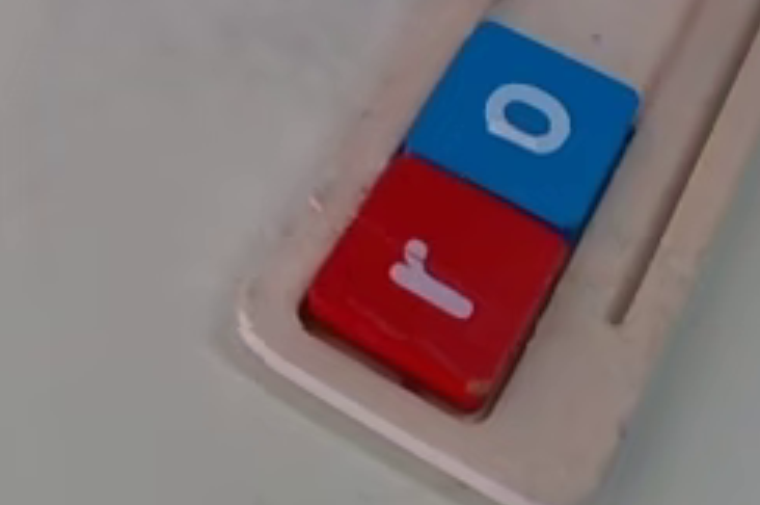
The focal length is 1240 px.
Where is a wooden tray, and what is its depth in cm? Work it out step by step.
Pixel: (705, 1)
Edges: (412, 11), (734, 189)
Size in the image = √((734 - 412)² + (189 - 11)²) = 368 px
True size ≈ 6.2 cm
Depth = focal length · true size / size in the image = 1240 · 6.2 / 368 = 20.9 cm
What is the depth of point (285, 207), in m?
0.205
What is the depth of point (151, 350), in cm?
19.0
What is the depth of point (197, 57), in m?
0.221
